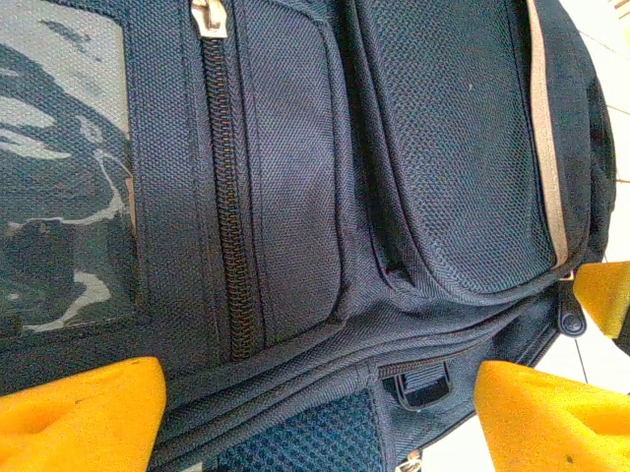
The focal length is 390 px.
how far to the backpack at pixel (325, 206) from gripper tips in each direction
Answer in inches. Use signs: + is right and down and forward. Answer: [+0.1, -0.9, +2.1]
How far do the fingertips need to slide left or right to match up with the zipper at pixel (239, 346)? Answer in inches. Count right as positive. Answer: -0.9
how far is the zipper at pixel (239, 346) in front of gripper along the direction its pointing
Answer in inches. Answer: 0.8
